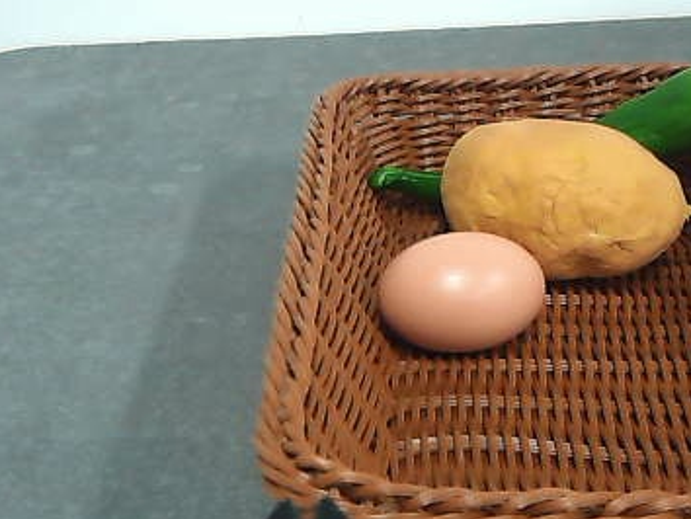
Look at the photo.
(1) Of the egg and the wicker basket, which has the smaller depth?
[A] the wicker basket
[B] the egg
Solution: A
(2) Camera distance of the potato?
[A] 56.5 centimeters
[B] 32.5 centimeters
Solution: B
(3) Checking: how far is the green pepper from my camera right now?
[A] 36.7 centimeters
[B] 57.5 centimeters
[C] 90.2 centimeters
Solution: A
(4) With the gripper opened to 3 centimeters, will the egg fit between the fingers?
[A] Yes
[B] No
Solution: B
